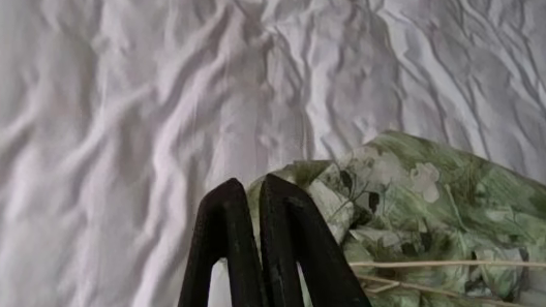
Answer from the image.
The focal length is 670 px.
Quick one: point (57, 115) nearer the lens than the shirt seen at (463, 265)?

yep

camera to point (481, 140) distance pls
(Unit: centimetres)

86.8 centimetres

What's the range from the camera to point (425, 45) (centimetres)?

90.1 centimetres

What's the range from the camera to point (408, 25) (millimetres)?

905 millimetres

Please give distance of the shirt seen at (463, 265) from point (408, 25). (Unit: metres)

0.350 metres

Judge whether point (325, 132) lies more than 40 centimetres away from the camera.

yep

